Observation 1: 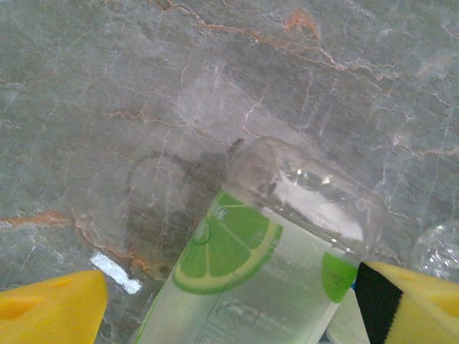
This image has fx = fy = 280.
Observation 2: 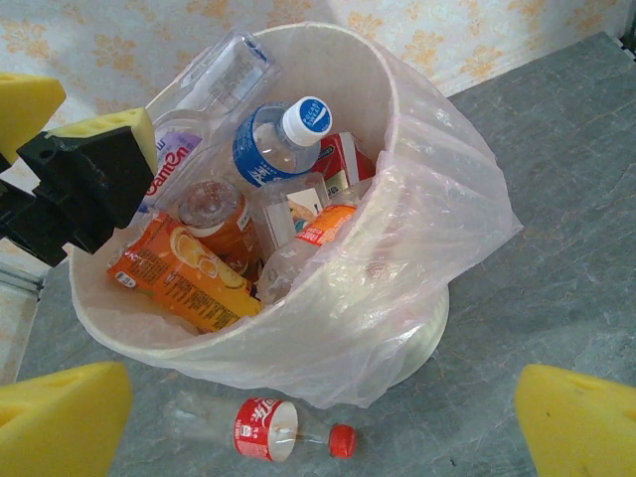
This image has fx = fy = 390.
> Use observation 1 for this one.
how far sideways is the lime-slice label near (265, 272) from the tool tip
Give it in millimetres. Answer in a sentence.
To be in line with the lime-slice label near (265, 272), the fingertips should slide 12 mm right.
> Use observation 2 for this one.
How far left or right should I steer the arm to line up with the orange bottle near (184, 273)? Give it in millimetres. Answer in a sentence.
Lining my fingers up with the orange bottle near (184, 273) takes a sideways move of 105 mm left.
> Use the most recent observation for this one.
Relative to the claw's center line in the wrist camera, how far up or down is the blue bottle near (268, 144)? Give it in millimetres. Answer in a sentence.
Viewed through the wrist-mounted camera, the blue bottle near (268, 144) is displaced vertically from the gripper's boresight by 5 mm up.
